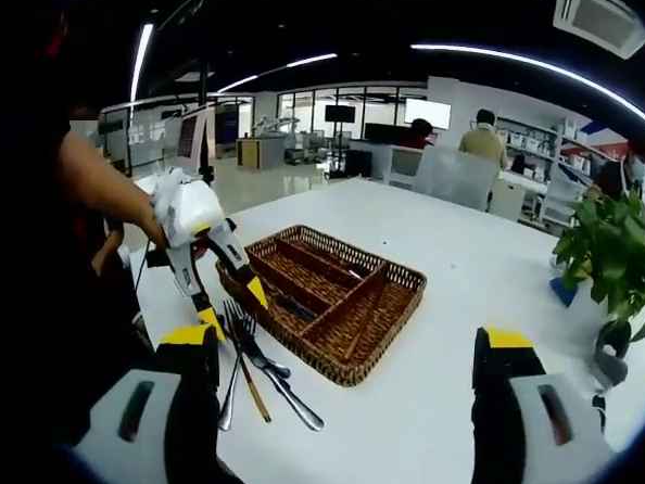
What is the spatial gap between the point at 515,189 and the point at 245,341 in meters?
2.910

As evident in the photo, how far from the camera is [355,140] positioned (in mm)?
4656

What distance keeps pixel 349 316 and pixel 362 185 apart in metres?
0.900

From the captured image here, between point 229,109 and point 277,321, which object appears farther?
point 229,109

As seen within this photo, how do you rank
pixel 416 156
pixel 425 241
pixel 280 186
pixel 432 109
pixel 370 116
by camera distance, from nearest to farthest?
pixel 425 241, pixel 416 156, pixel 432 109, pixel 280 186, pixel 370 116

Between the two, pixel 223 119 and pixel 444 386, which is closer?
pixel 444 386

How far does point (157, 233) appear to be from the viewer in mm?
240

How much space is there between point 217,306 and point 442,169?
4.124 feet

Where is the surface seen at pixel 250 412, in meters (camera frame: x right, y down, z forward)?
(-0.094, 0.211, 0.214)

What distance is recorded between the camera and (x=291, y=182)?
4192 millimetres

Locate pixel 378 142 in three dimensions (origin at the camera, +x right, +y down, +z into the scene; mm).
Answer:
(1125, -2038, 4281)

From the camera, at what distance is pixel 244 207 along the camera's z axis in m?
3.077

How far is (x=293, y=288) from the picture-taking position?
408 millimetres

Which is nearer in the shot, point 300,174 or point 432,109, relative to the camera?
point 432,109

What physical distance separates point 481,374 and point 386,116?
604.5 centimetres

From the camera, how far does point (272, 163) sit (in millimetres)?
5153

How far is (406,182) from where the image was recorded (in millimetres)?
2003

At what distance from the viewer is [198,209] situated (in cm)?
20.6

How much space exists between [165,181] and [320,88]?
6578mm

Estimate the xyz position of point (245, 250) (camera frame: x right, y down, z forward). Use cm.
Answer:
(-17.0, 1.9, 48.9)

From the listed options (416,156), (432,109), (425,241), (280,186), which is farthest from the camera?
(280,186)

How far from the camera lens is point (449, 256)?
1.821 feet

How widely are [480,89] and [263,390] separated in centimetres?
566.5
